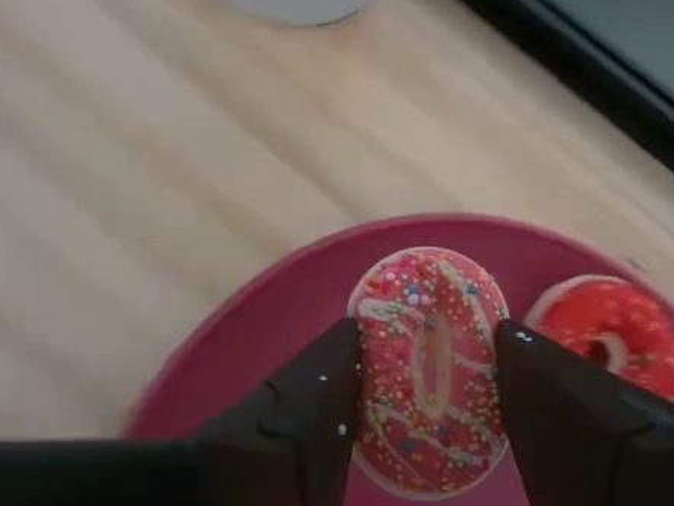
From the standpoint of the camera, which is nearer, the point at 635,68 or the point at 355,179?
the point at 355,179

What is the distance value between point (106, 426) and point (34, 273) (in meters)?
0.047

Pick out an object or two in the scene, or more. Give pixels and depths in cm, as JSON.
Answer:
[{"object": "magenta dish", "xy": [230, 365], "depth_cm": 13.0}, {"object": "red sprinkled donut", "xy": [427, 305], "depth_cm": 10.3}, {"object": "plain red donut", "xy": [605, 332], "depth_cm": 13.8}]

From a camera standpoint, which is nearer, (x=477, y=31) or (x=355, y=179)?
(x=355, y=179)

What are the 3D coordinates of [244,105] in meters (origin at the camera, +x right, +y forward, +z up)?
(-0.032, 0.180, 0.053)

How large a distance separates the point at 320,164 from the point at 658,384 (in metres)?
0.129

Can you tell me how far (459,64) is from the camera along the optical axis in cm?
21.5

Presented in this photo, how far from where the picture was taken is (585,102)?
0.223 metres

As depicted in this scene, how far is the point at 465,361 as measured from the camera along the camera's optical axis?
9.8 centimetres

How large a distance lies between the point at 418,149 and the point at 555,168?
0.062 m

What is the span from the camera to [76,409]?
12.9 cm

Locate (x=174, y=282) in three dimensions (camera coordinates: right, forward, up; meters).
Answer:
(-0.046, 0.148, -0.009)

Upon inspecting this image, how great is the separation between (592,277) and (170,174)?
0.447 feet

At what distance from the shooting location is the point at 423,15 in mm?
223

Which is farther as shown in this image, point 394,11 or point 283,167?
point 394,11

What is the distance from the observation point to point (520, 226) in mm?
166

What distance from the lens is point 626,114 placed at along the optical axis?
217 mm

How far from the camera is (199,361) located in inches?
4.95
